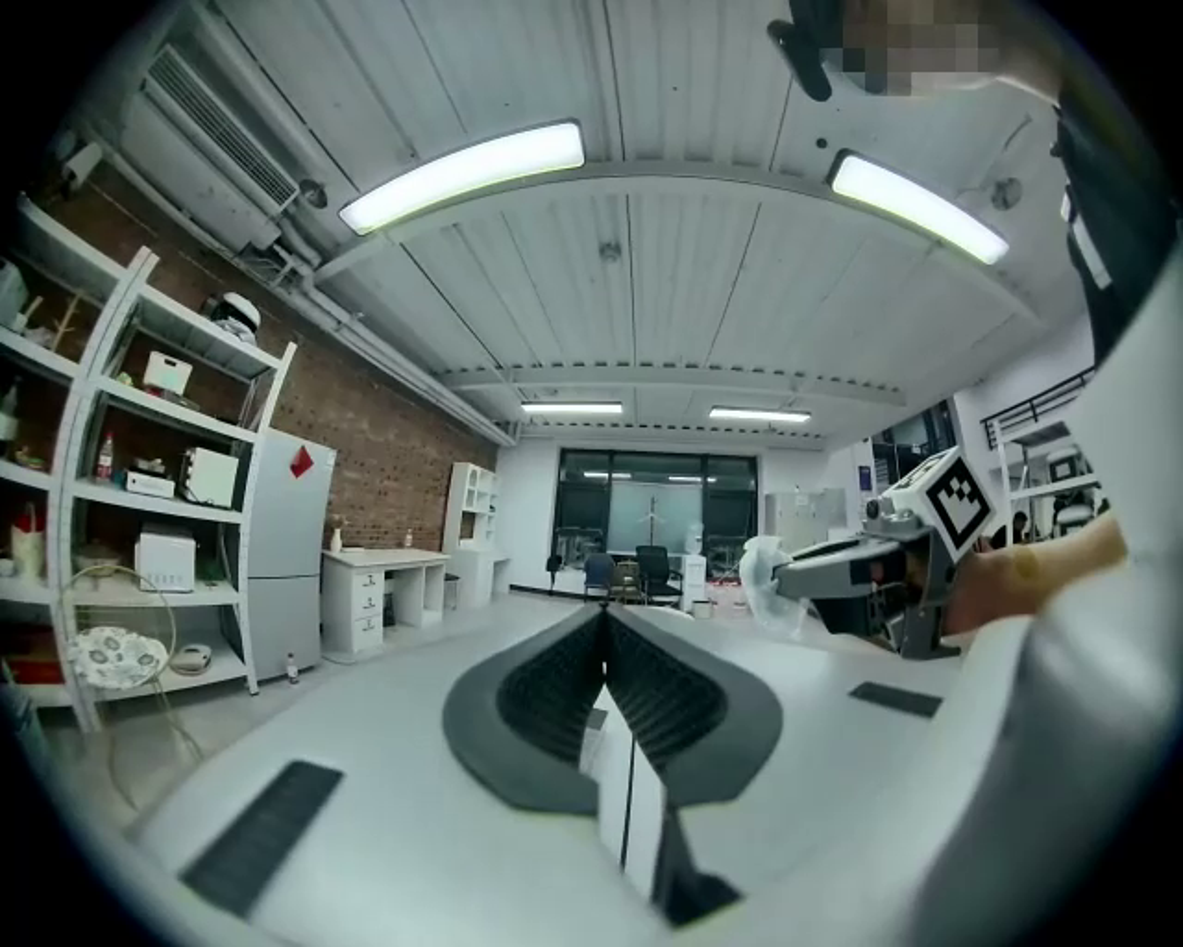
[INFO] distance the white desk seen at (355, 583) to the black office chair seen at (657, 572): 3397 mm
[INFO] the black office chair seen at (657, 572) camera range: 3671 mm
